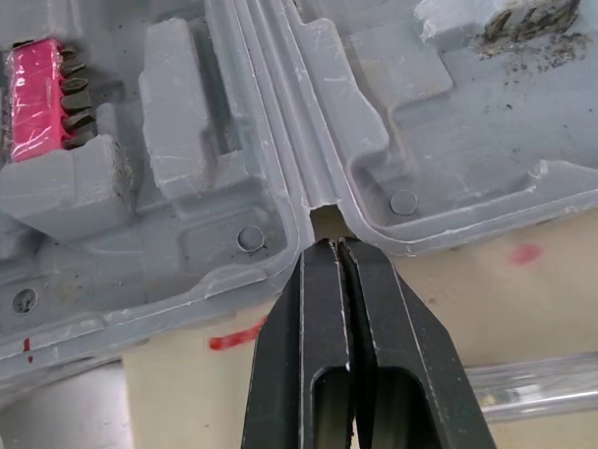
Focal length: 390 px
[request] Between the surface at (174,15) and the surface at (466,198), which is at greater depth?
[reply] The surface at (174,15)
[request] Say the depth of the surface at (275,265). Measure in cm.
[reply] Roughly 9.4 cm
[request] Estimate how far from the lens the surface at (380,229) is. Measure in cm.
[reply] Roughly 9.7 cm
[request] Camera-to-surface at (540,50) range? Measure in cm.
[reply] Roughly 13.1 cm
